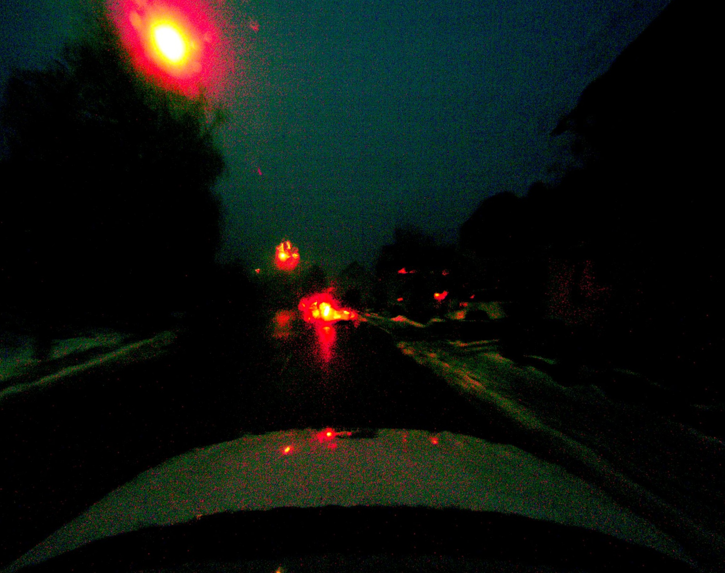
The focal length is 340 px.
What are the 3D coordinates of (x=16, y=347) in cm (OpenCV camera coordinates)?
(-846, 148, 799)

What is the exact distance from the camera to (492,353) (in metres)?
9.21

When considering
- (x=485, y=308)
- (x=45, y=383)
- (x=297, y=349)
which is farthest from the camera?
(x=485, y=308)

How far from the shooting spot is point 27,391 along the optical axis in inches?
202

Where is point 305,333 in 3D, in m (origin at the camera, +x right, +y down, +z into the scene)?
(-2.51, 2.06, 15.03)

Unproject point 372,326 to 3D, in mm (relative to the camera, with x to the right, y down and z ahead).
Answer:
(575, 2172, 18846)

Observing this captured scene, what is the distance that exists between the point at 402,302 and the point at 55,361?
120ft

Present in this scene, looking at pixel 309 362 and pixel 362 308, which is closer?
pixel 309 362

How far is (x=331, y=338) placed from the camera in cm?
1331

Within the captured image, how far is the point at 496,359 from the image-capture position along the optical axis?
321 inches

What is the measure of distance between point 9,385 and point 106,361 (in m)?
1.98

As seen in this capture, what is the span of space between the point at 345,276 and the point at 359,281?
3.13 meters

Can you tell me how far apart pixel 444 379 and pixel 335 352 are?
399cm

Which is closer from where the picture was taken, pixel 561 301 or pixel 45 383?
pixel 45 383

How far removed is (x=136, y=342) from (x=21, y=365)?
382 cm

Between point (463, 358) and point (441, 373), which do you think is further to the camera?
point (463, 358)

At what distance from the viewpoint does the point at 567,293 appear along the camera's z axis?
1214 centimetres

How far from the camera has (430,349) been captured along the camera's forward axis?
33.3ft

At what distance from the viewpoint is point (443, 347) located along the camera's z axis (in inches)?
440

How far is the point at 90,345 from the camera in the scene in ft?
31.3

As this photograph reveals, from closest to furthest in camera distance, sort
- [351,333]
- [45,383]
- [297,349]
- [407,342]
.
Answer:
1. [45,383]
2. [297,349]
3. [407,342]
4. [351,333]

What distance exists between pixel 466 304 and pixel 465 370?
6.56 metres

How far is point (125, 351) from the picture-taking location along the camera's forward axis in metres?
8.59
